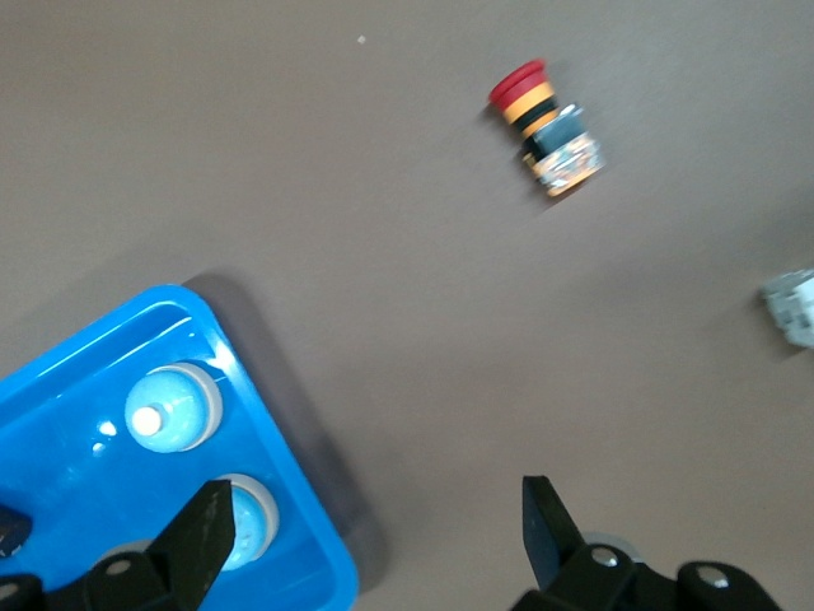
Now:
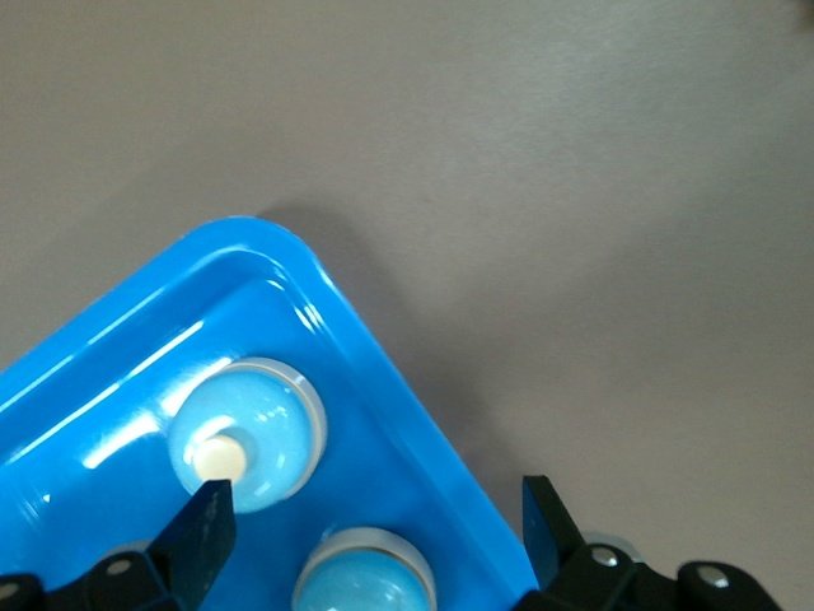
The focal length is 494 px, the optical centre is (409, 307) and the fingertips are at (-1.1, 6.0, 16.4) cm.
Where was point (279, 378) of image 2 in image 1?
[191, 378]
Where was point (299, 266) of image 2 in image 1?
[200, 317]
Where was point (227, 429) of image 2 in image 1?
[153, 404]
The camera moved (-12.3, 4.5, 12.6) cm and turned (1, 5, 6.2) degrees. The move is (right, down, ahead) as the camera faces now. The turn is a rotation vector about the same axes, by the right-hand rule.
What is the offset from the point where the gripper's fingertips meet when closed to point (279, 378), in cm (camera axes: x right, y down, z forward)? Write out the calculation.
Match in image 1: (191, 378)
Lens distortion: small
With the camera's turn undone = (191, 378) rotated by (-1, -5, -6.2) degrees = (147, 417)
Disparity in x = 147 - 279 = -132 px
Pixels from centre = 147 - 409 = -262 px
Depth = (focal length * move right - pixels from centre * move ahead) / disparity = (494 * (-12.3) - (-262) * 12.6) / (-132) = (-6076.2 - (-3301.2)) / (-132) = -2775 / (-132) = 21.0 cm
Right of the camera = (x - centre x) * depth / focal length = (279 - 409) * 21.0 / 494 = -5.5 cm
Down from the camera = (y - centre y) * depth / focal length = (378 - 307) * 21.0 / 494 = 3.0 cm
Offset = (right, down, depth) - fingertips = (-5.5, 3.0, 21.0) - (-1.1, 6.0, 16.4) = (-4.4, -3.0, 4.6) cm
If I closed now, would that point be between the fingertips? no
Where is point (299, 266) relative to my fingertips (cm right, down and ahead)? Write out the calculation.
Match in image 1: (200, 317)
Lens distortion: small
With the camera's turn undone = (200, 317) rotated by (-1, -5, -6.2) degrees = (150, 352)
Disparity in x = 150 - 299 = -149 px
Pixels from centre = 150 - 409 = -259 px
Depth = (focal length * move right - pixels from centre * move ahead) / disparity = (494 * (-12.3) - (-259) * 12.6) / (-149) = (-6076.2 - (-3263.4)) / (-149) = -2812.8 / (-149) = 18.9 cm
Right of the camera = (x - centre x) * depth / focal length = (299 - 409) * 18.9 / 494 = -4.2 cm
Down from the camera = (y - centre y) * depth / focal length = (266 - 307) * 18.9 / 494 = -1.6 cm
Offset = (right, down, depth) - fingertips = (-4.2, -1.6, 18.9) - (-1.1, 6.0, 16.4) = (-3.1, -7.6, 2.5) cm
If I closed now, would that point be between the fingertips? no
